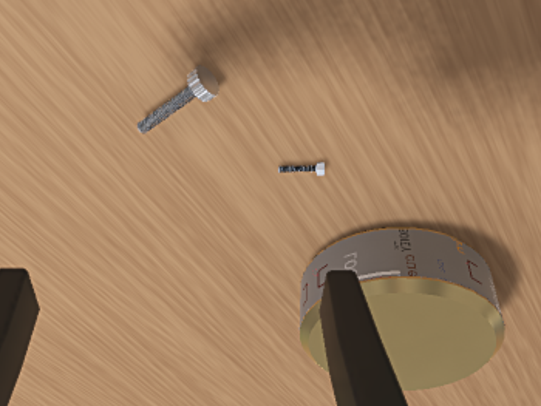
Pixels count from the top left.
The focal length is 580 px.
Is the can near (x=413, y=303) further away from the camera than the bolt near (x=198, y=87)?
yes

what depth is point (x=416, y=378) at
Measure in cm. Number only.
27

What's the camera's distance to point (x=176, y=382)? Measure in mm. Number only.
365

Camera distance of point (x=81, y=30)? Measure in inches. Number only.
8

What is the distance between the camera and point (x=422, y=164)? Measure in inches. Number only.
9

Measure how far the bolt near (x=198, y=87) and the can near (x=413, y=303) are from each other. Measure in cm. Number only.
12

